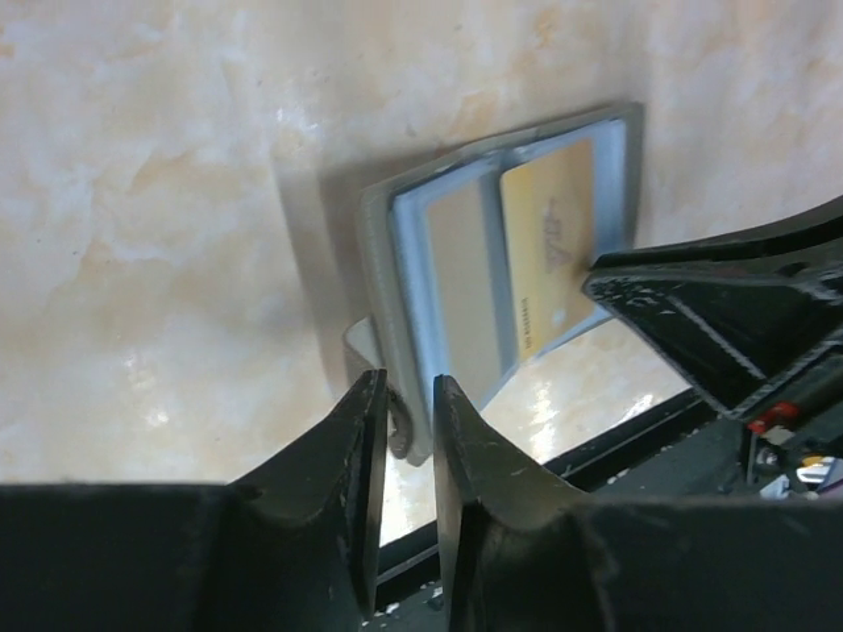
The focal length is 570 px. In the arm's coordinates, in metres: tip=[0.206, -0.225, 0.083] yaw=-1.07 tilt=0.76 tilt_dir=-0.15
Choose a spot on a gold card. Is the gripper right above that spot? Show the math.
Gold card: pixel (549, 184)
Going straight down, the gripper lands at: (307, 320)
Gap right in the image ≈ 0.098 m
Gap up in the image ≈ 0.046 m
Image right, in the arm's axes = (cos(yaw), sin(yaw)) = (cos(-1.07), sin(-1.07)) = (0.480, -0.877)
Image up, in the arm's axes = (-sin(yaw), cos(yaw)) = (0.877, 0.480)
Move = gap right × image right + gap up × image up = 0.098 × (0.480, -0.877) + 0.046 × (0.877, 0.480) = (0.087, -0.064) m
New position = tip + move = (0.206, -0.225) + (0.087, -0.064) = (0.293, -0.289) m
Distance to move = √(0.087² + (-0.064)²) = 0.108 m
Lined up (within 0.02 m)? 0.108 ≥ 0.02, so no
